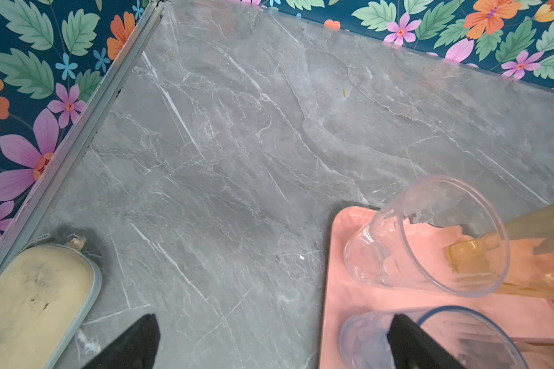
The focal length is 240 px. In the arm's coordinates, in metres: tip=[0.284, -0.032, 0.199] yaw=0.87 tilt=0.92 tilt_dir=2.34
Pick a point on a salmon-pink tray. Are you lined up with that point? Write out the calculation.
Salmon-pink tray: pixel (525, 316)
Where the gripper would land if lowered straight down: (256, 317)
Offset right in the picture ≈ 0.335 m
Offset up in the picture ≈ -0.001 m
Picture right, in the arm's axes = (cos(yaw), sin(yaw)) = (cos(0.87), sin(0.87)) = (0.645, 0.764)
Picture up, in the arm's axes = (-sin(yaw), cos(yaw)) = (-0.764, 0.645)
Move = offset right · picture right + offset up · picture up = 0.335 · (0.645, 0.764) + (-0.001) · (-0.764, 0.645) = (0.217, 0.255) m
New position = tip + move = (0.284, -0.032) + (0.217, 0.255) = (0.501, 0.223) m
Distance to move = √(0.217² + 0.255²) = 0.335 m
Lined up (within 0.02 m)? 0.335 ≥ 0.02, so no
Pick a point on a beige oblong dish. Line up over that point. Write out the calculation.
Beige oblong dish: pixel (5, 348)
Where the gripper would land if lowered straight down: (256, 317)
Offset right in the picture ≈ -0.204 m
Offset up in the picture ≈ -0.020 m
Picture right, in the arm's axes = (cos(yaw), sin(yaw)) = (cos(0.87), sin(0.87)) = (0.645, 0.764)
Picture up, in the arm's axes = (-sin(yaw), cos(yaw)) = (-0.764, 0.645)
Move = offset right · picture right + offset up · picture up = -0.204 · (0.645, 0.764) + (-0.020) · (-0.764, 0.645) = (-0.116, -0.169) m
New position = tip + move = (0.284, -0.032) + (-0.116, -0.169) = (0.168, -0.201) m
Distance to move = √((-0.116)² + (-0.169)²) = 0.205 m
Lined up to begin with (within 0.02 m)? 0.205 ≥ 0.02, so no
